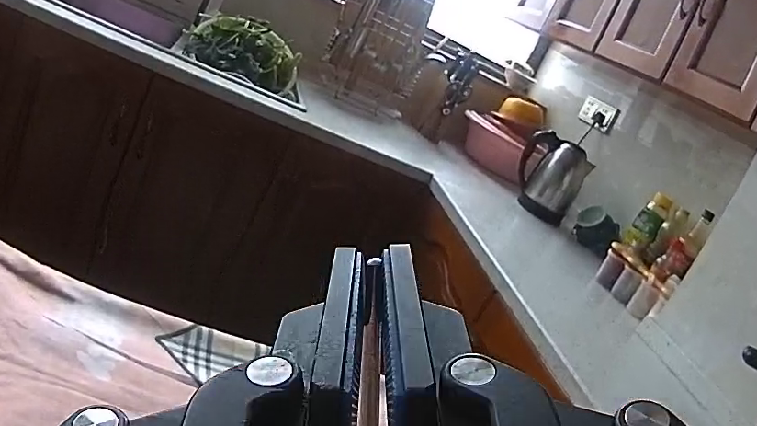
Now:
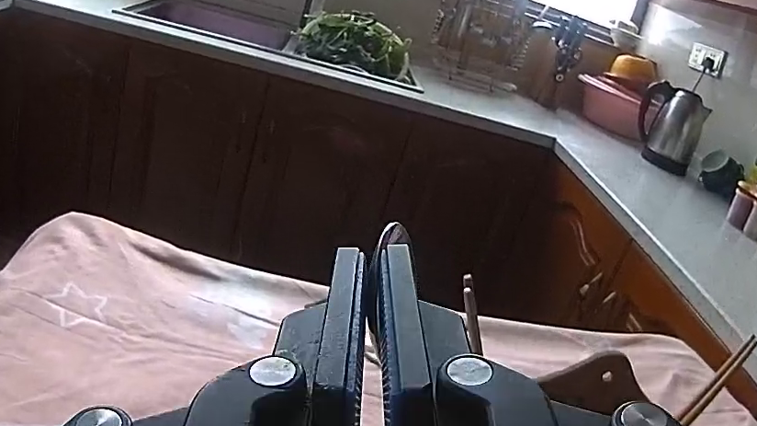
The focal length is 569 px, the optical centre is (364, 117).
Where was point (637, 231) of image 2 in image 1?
[501, 283]
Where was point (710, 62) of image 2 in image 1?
[601, 117]
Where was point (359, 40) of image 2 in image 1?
[250, 48]
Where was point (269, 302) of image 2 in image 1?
[120, 330]
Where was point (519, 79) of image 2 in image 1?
[405, 107]
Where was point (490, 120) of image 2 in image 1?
[369, 148]
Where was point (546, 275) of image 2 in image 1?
hidden
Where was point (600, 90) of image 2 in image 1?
[485, 129]
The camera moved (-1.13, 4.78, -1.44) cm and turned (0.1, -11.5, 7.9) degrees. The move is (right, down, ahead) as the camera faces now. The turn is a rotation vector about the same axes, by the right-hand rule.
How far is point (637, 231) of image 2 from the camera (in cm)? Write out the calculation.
In image 1: (501, 283)
Lens distortion: too large to triangulate
Depth ≈ 91.2 cm
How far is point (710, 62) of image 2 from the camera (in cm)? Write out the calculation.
In image 1: (601, 117)
Lens distortion: too large to triangulate
Depth ≈ 155.0 cm
